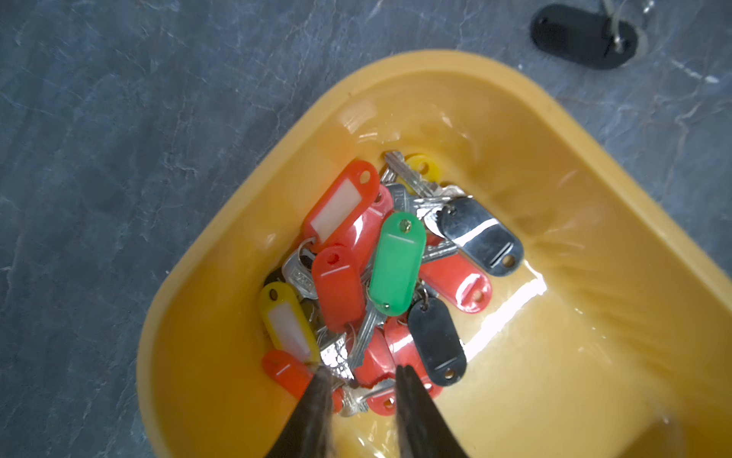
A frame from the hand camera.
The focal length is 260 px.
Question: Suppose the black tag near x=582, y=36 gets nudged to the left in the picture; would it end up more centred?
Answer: yes

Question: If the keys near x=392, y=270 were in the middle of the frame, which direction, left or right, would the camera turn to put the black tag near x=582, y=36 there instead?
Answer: right

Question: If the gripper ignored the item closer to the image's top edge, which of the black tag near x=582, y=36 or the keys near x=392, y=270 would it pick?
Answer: the keys

